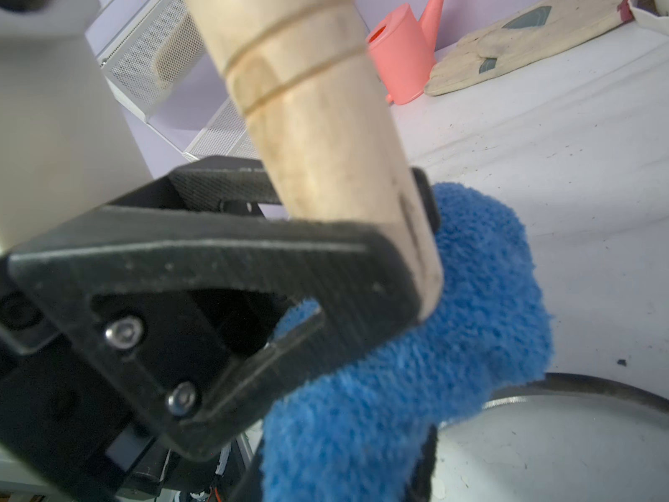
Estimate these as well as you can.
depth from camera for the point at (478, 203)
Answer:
7.1 centimetres
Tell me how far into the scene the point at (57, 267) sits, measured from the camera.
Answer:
5.3 centimetres
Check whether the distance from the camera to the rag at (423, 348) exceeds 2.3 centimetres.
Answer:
Yes
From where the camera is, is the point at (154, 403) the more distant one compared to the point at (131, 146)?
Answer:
No
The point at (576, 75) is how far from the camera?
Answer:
32.1 centimetres
